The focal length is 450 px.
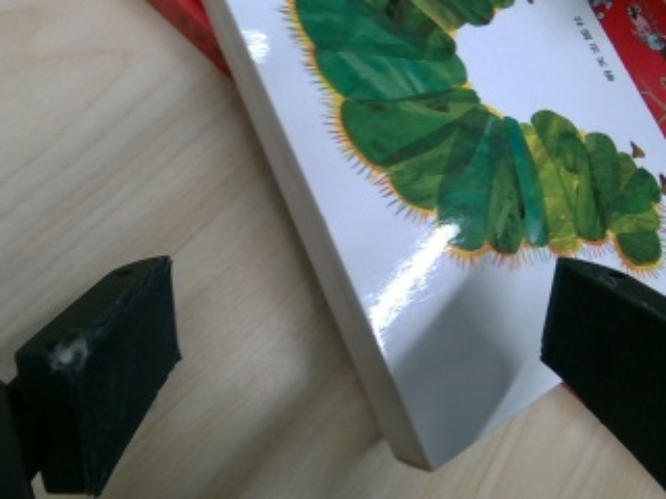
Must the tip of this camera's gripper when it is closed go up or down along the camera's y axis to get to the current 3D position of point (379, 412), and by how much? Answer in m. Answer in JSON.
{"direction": "down", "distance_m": 0.032}

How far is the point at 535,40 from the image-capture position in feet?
0.47

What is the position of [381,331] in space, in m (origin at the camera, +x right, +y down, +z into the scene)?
(0.011, 0.018, 0.100)

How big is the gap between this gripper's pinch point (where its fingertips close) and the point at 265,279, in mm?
25

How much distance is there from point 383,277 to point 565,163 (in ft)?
0.23

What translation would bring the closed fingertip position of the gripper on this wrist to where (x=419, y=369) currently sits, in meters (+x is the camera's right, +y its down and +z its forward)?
(0.012, 0.020, -0.011)

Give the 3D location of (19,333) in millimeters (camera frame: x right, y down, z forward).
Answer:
(-67, 18, 94)

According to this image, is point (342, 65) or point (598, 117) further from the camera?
point (598, 117)

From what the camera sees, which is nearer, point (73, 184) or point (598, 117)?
point (73, 184)

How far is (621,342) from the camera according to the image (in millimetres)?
76

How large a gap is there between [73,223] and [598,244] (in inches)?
5.47

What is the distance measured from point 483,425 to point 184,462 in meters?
0.07

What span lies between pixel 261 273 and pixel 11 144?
0.07 m

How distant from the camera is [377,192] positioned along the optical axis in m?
0.11

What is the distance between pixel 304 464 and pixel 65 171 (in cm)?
9.1

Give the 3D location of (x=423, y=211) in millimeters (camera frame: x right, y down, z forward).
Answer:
(22, -9, 111)

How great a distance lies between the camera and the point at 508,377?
107mm

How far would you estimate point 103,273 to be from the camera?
10.3 centimetres

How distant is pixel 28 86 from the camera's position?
10.7cm

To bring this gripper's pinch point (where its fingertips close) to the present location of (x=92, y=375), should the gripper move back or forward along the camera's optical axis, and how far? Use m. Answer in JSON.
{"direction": "back", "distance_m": 0.054}

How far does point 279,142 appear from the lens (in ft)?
0.35

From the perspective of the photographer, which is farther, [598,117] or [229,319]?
[598,117]

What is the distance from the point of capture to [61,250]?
10.1 centimetres

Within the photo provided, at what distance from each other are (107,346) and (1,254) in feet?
0.18

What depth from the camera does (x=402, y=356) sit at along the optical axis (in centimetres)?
10.1
